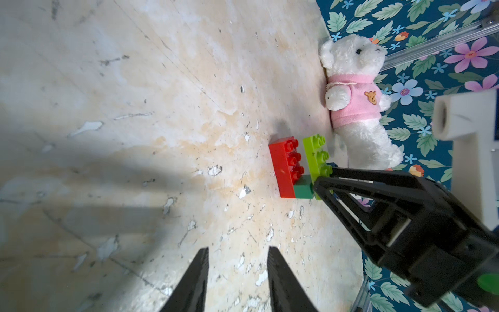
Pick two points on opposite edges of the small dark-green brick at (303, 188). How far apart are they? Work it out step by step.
Actual size: about 2.3 cm
Edge pixels: (301, 177), (305, 198)
Size in pixels = sqrt((305 - 301)^2 + (198 - 177)^2) = 21 px
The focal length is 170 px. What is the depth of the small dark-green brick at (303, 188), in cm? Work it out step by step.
Depth = focal length * actual size / size in pixels = 170 * 2.3 / 21 = 18.6 cm
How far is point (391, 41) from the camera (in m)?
0.595
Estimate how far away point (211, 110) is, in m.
0.145
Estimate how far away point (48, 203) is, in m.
0.072
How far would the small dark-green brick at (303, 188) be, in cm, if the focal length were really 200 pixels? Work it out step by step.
Depth = focal length * actual size / size in pixels = 200 * 2.3 / 21 = 21.9 cm
